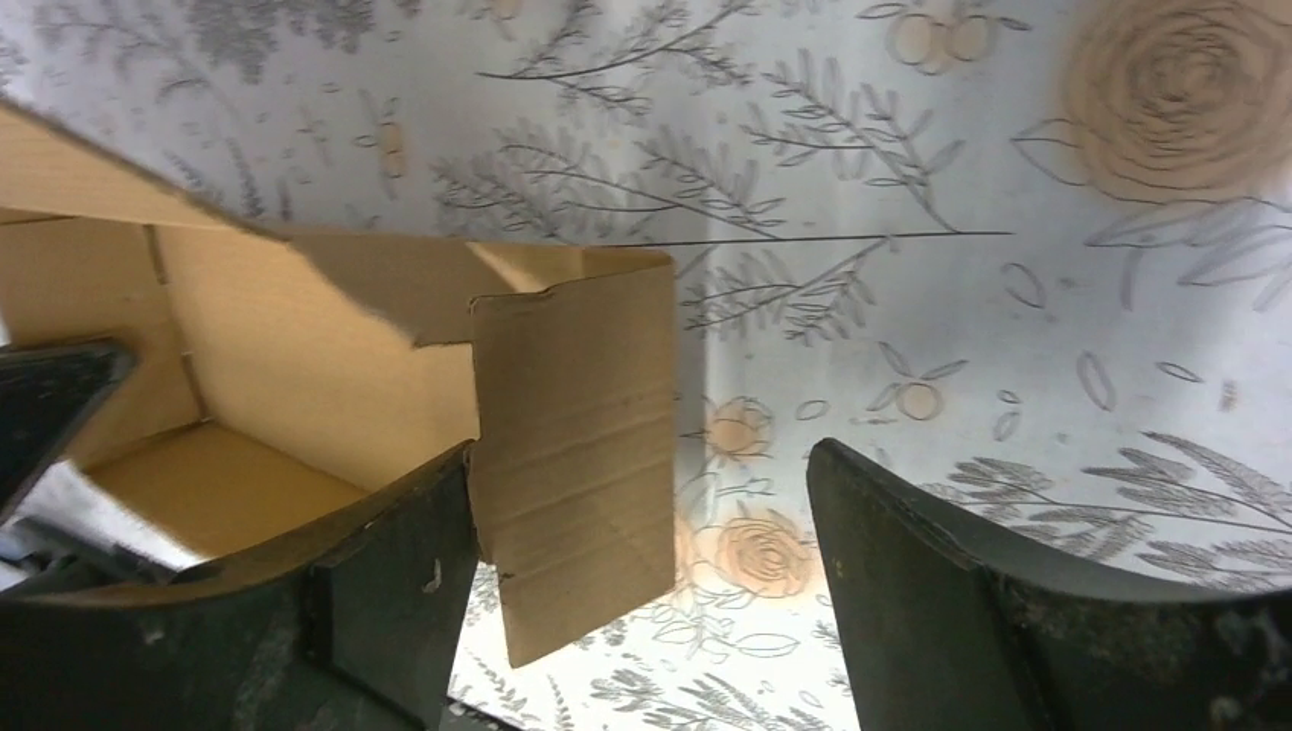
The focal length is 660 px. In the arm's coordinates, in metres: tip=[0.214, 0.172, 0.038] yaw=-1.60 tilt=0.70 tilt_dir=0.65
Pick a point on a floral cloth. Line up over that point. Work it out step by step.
Floral cloth: pixel (953, 186)
Spot straight below the gripper: (650, 452)
Offset right in the picture ≈ 0.052 m
Offset up in the picture ≈ 0.058 m
Picture right, in the arm's axes = (cos(yaw), sin(yaw)) = (cos(-1.60), sin(-1.60)) = (-0.029, -1.000)
Picture up, in the arm's axes = (-sin(yaw), cos(yaw)) = (1.000, -0.029)
Move = offset right × picture right + offset up × picture up = 0.052 × (-0.029, -1.000) + 0.058 × (1.000, -0.029) = (0.056, -0.054) m
Goal = tip + move = (0.214, 0.172) + (0.056, -0.054) = (0.270, 0.118) m
Distance to move = √(0.056² + (-0.054)²) = 0.078 m
Lined up before the move (within 0.02 m)? 0.078 ≥ 0.02, so no
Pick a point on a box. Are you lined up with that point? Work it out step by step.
Box: pixel (343, 351)
Spot straight below the gripper: (650, 452)
Offset right in the picture ≈ -0.120 m
Offset up in the picture ≈ 0.003 m
Picture right, in the arm's axes = (cos(yaw), sin(yaw)) = (cos(-1.60), sin(-1.60)) = (-0.029, -1.000)
Picture up, in the arm's axes = (-sin(yaw), cos(yaw)) = (1.000, -0.029)
Move = offset right × picture right + offset up × picture up = -0.120 × (-0.029, -1.000) + 0.003 × (1.000, -0.029) = (0.006, 0.120) m
Goal = tip + move = (0.214, 0.172) + (0.006, 0.120) = (0.220, 0.292) m
Distance to move = √(0.006² + 0.120²) = 0.120 m
Lined up (within 0.02 m)? 0.120 ≥ 0.02, so no
